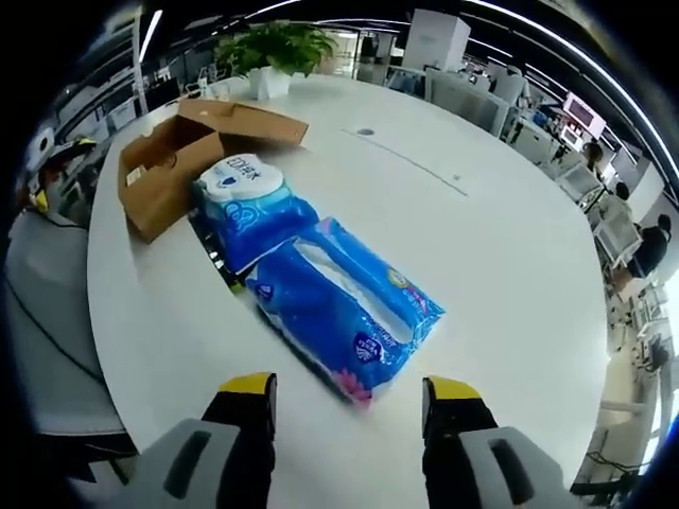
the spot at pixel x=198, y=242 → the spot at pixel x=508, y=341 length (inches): 14.8
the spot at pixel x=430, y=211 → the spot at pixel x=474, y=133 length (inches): 23.2
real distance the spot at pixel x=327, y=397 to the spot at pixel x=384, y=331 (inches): 3.2
